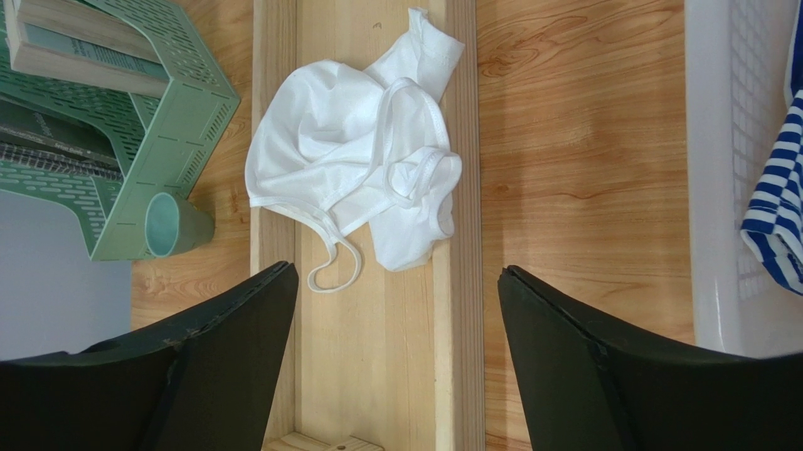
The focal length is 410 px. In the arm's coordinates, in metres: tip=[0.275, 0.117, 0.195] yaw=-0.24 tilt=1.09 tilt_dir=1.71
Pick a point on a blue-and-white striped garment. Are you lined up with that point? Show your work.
Blue-and-white striped garment: pixel (773, 218)
Going straight down, the gripper lands at: (541, 263)
Error right in the picture: about 0.117 m
Error up in the picture: about 0.018 m
Picture right, in the arm's axes = (cos(yaw), sin(yaw)) = (cos(-0.24), sin(-0.24)) = (0.971, -0.238)
Picture up, in the arm's axes = (-sin(yaw), cos(yaw)) = (0.238, 0.971)
Move = error right * picture right + error up * picture up = 0.117 * (0.971, -0.238) + 0.018 * (0.238, 0.971) = (0.118, -0.010) m
New position = tip + move = (0.275, 0.117) + (0.118, -0.010) = (0.393, 0.107) m
Distance to move = sqrt(0.118^2 + (-0.010)^2) = 0.118 m
Lined up (within 0.02 m)? 0.118 >= 0.02, so no
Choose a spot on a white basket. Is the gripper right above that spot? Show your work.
White basket: pixel (748, 312)
Going straight down, the gripper lands at: (541, 263)
Error right in the picture: about 0.108 m
Error up in the picture: about -0.019 m
Picture right, in the arm's axes = (cos(yaw), sin(yaw)) = (cos(-0.24), sin(-0.24)) = (0.971, -0.238)
Picture up, in the arm's axes = (-sin(yaw), cos(yaw)) = (0.238, 0.971)
Move = error right * picture right + error up * picture up = 0.108 * (0.971, -0.238) + (-0.019) * (0.238, 0.971) = (0.100, -0.044) m
New position = tip + move = (0.275, 0.117) + (0.100, -0.044) = (0.375, 0.073) m
Distance to move = sqrt(0.100^2 + (-0.044)^2) = 0.109 m
Lined up (within 0.02 m)? 0.109 >= 0.02, so no
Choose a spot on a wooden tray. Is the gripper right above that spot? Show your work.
Wooden tray: pixel (380, 379)
Going straight down, the gripper lands at: (541, 263)
Error right in the picture: about -0.150 m
Error up in the picture: about -0.107 m
Picture right, in the arm's axes = (cos(yaw), sin(yaw)) = (cos(-0.24), sin(-0.24)) = (0.971, -0.238)
Picture up, in the arm's axes = (-sin(yaw), cos(yaw)) = (0.238, 0.971)
Move = error right * picture right + error up * picture up = -0.150 * (0.971, -0.238) + (-0.107) * (0.238, 0.971) = (-0.171, -0.068) m
New position = tip + move = (0.275, 0.117) + (-0.171, -0.068) = (0.104, 0.049) m
Distance to move = sqrt((-0.171)^2 + (-0.068)^2) = 0.184 m
Lined up (within 0.02 m)? 0.184 >= 0.02, so no
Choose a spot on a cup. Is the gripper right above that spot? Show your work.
Cup: pixel (179, 227)
Going straight down, the gripper lands at: (541, 263)
Error right in the picture: about -0.423 m
Error up in the picture: about 0.047 m
Picture right, in the arm's axes = (cos(yaw), sin(yaw)) = (cos(-0.24), sin(-0.24)) = (0.971, -0.238)
Picture up, in the arm's axes = (-sin(yaw), cos(yaw)) = (0.238, 0.971)
Move = error right * picture right + error up * picture up = -0.423 * (0.971, -0.238) + 0.047 * (0.238, 0.971) = (-0.400, 0.146) m
New position = tip + move = (0.275, 0.117) + (-0.400, 0.146) = (-0.125, 0.263) m
Distance to move = sqrt((-0.400)^2 + 0.146^2) = 0.426 m
Lined up (within 0.02 m)? 0.426 >= 0.02, so no
